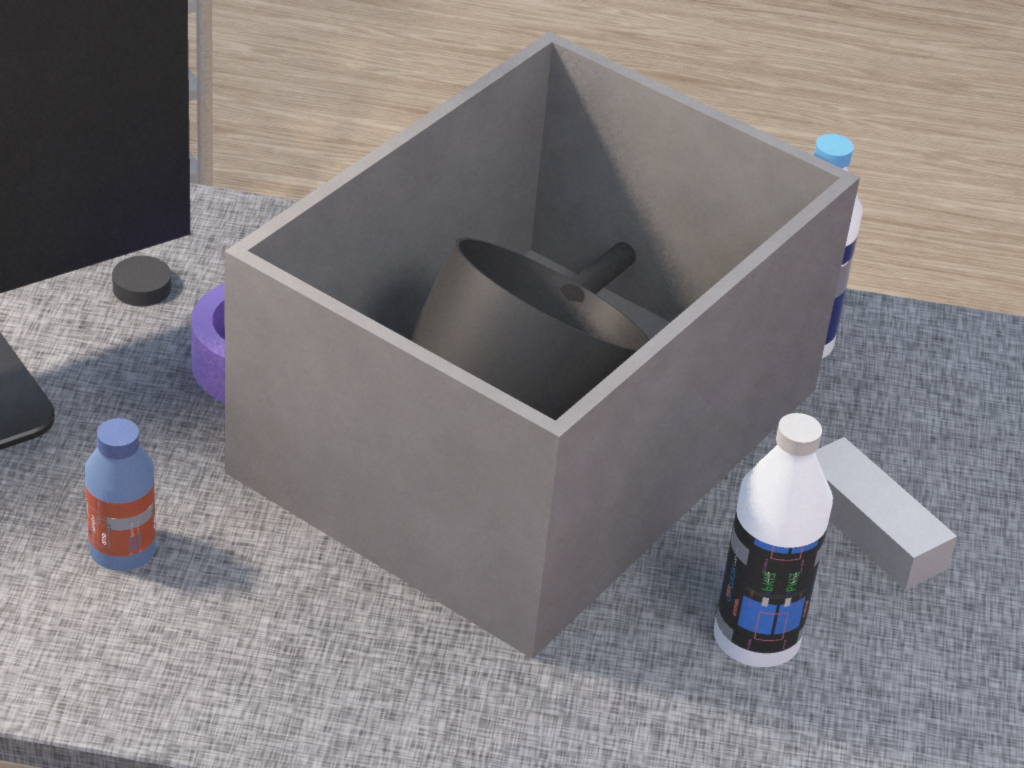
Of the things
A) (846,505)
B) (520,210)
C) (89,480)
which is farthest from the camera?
(520,210)

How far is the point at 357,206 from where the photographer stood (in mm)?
1859

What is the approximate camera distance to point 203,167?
3.182 metres

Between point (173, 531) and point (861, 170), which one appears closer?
point (173, 531)

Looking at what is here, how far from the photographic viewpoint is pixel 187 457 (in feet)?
6.264

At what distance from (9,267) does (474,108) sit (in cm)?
38.8

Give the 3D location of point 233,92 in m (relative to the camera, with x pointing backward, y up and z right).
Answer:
(-3.825, 0.459, -0.439)

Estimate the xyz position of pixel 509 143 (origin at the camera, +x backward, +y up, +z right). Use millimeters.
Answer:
(-2016, 200, -2)

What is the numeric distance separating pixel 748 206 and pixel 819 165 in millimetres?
84

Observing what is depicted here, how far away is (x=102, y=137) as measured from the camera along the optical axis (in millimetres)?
1872

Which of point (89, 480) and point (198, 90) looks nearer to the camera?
point (89, 480)

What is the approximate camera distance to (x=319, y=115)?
3796 millimetres

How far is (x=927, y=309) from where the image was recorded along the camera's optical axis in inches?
83.60

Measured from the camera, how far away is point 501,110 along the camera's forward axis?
1979 mm

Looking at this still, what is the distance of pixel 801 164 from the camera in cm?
190.0

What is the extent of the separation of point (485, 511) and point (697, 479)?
0.237 m

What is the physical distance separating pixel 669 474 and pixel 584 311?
6.70 inches
